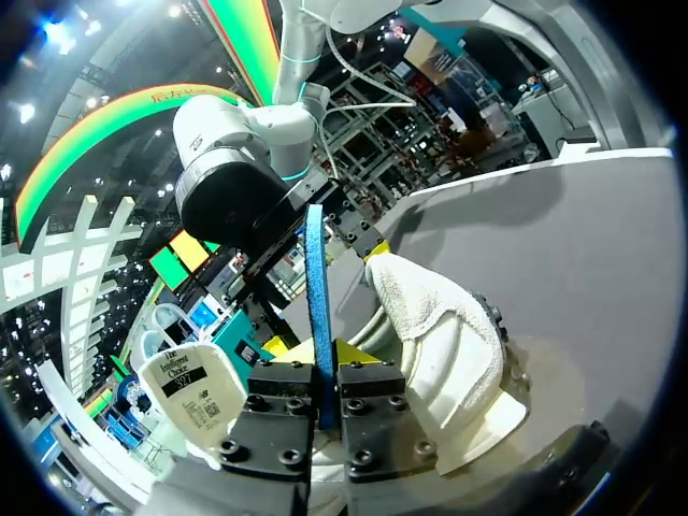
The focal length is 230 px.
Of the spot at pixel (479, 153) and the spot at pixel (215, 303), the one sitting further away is the spot at pixel (215, 303).
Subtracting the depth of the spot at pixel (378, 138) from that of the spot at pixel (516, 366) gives -2039 mm.
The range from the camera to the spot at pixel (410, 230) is 512 mm.
